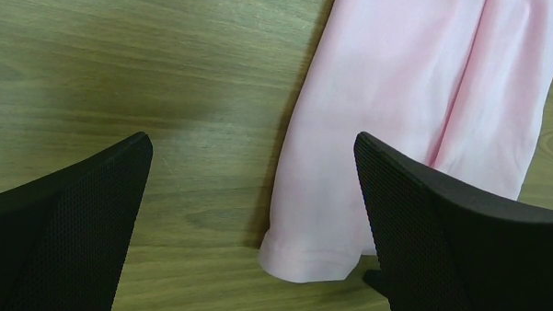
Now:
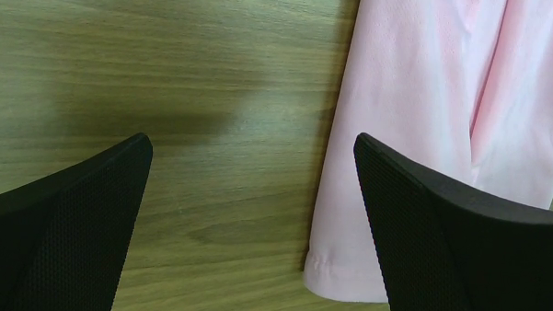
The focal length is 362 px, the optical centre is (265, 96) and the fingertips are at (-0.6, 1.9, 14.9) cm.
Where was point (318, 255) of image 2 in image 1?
[275, 237]
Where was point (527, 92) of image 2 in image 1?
[494, 104]
